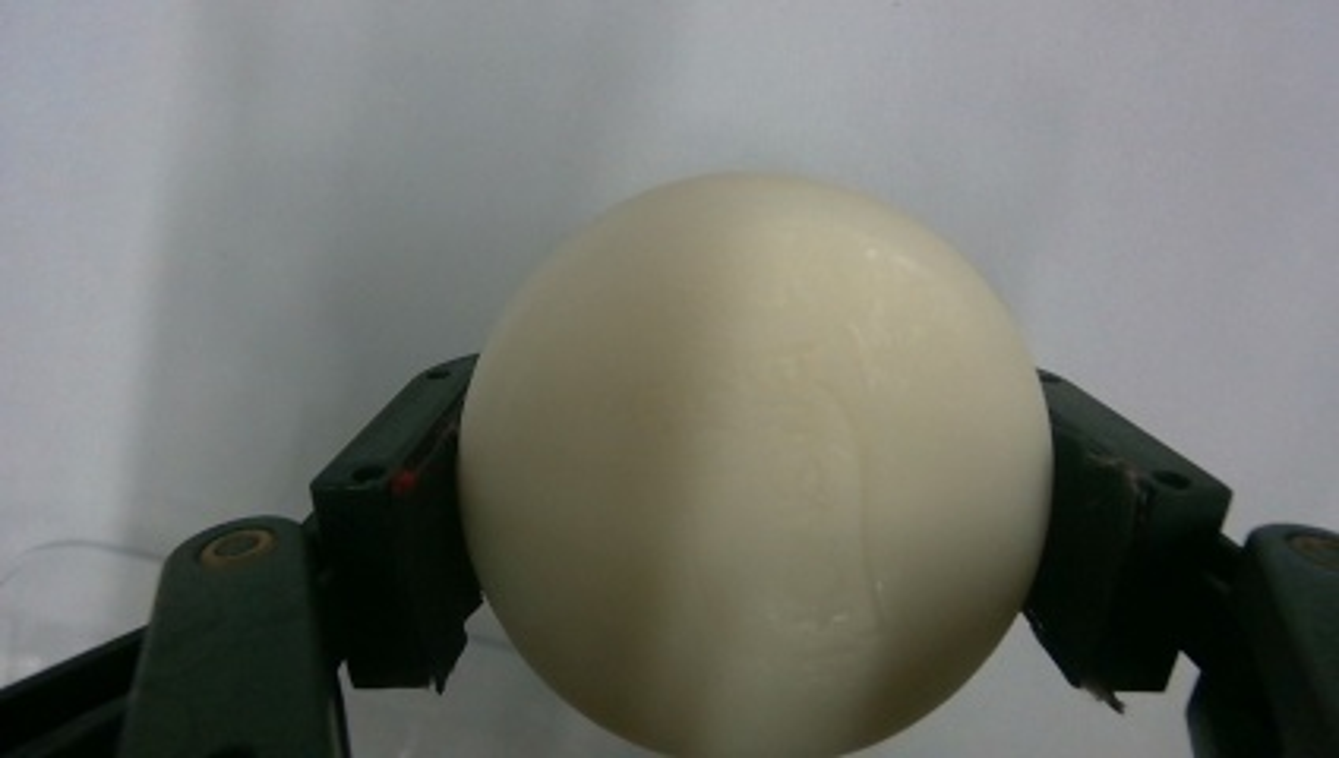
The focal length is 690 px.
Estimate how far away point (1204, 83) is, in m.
0.106
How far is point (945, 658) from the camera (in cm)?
7.4
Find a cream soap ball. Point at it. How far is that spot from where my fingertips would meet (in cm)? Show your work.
Where the fingertips would meet: pixel (728, 424), depth ≈ 11.4 cm
Cream soap ball: pixel (756, 434), depth ≈ 6.8 cm
Forward = object depth - fingertip depth = 6.8 - 11.4 = -4.6 cm
Right of the fingertips ≈ -0.1 cm
Down from the fingertips ≈ -0.2 cm
Distance = √(forward² + right² + down²) = √((-4.6)² + (-0.1)² + (-0.2)²) = 4.6 cm
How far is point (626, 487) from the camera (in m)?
0.071
